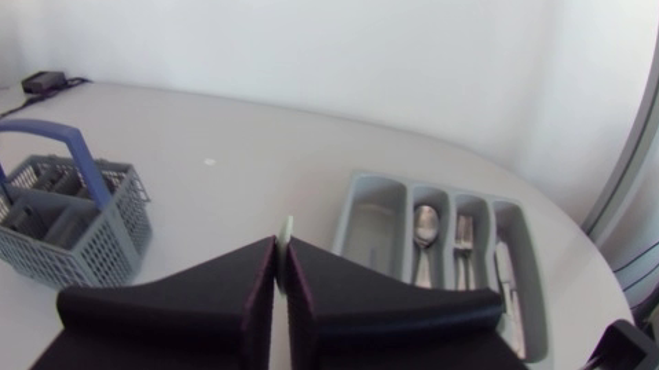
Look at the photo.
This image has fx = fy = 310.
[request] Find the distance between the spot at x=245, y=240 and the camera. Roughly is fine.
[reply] 16 inches
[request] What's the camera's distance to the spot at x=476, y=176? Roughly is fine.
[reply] 23 inches
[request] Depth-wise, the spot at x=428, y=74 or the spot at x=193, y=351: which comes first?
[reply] the spot at x=193, y=351
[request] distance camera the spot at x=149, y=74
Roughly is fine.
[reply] 31 inches
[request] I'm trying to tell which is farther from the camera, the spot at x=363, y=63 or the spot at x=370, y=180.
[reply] the spot at x=363, y=63
